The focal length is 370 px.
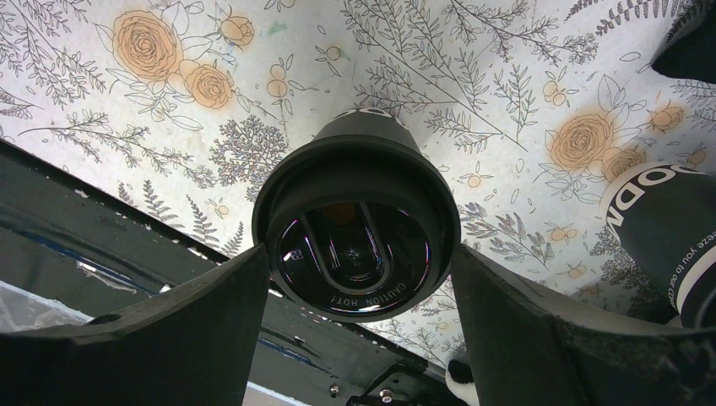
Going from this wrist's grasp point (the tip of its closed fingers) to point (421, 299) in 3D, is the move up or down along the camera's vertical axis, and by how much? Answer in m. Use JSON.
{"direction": "down", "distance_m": 0.021}

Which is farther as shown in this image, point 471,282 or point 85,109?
point 85,109

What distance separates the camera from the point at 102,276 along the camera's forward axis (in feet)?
0.99

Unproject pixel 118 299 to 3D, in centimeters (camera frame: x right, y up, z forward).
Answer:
(-21.0, -8.0, 31.3)

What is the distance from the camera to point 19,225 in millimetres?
276

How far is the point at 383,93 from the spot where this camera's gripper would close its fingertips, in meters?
0.13

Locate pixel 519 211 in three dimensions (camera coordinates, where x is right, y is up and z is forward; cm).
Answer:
(12.2, -0.3, 28.0)

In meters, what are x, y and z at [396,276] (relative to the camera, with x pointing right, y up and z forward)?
(0.014, -0.028, 0.149)

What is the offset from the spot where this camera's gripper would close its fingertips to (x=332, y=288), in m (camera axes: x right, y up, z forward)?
(-0.011, -0.016, 0.003)

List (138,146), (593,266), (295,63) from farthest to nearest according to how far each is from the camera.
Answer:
(593,266), (138,146), (295,63)

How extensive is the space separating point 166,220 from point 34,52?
12.9 centimetres

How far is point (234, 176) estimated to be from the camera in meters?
0.26

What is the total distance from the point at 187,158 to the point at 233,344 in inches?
7.26

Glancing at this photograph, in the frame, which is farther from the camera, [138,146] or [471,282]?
[138,146]

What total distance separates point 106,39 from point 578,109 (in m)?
0.30

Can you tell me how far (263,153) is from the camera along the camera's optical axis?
254 millimetres

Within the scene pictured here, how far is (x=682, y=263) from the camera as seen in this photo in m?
0.20

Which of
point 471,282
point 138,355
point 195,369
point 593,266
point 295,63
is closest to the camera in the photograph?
point 138,355

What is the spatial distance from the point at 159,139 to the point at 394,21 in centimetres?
17.3

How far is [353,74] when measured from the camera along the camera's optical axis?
0.752 feet

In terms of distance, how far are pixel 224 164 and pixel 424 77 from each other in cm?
14.9

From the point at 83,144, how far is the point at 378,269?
0.762 feet

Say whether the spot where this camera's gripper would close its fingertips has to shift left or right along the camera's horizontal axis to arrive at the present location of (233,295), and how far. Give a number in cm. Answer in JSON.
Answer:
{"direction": "left", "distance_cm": 3.7}

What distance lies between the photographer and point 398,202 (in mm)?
128

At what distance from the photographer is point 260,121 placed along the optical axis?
24.3 centimetres

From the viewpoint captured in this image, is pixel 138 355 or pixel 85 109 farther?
pixel 85 109

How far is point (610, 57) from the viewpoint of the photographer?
226mm
